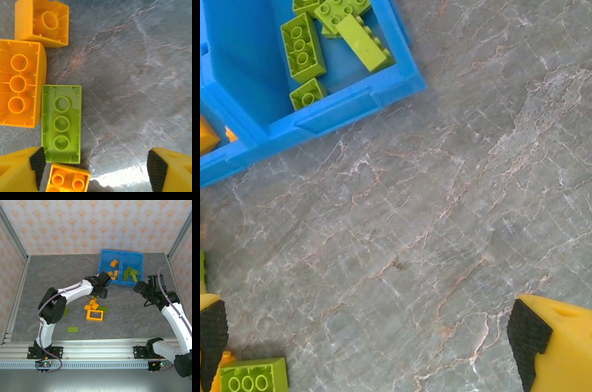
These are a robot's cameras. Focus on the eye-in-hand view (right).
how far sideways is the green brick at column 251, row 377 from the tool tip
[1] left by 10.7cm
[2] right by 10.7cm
1
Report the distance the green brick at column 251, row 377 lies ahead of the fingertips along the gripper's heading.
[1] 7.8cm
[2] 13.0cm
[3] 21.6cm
2
